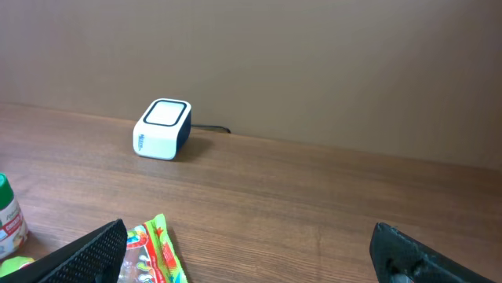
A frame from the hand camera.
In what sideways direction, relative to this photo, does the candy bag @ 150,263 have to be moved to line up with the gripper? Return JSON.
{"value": "right"}
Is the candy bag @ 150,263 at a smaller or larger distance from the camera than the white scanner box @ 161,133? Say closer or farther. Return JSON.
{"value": "closer"}
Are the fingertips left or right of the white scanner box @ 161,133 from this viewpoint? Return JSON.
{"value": "right"}
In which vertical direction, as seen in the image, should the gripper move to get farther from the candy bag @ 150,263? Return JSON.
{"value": "up"}
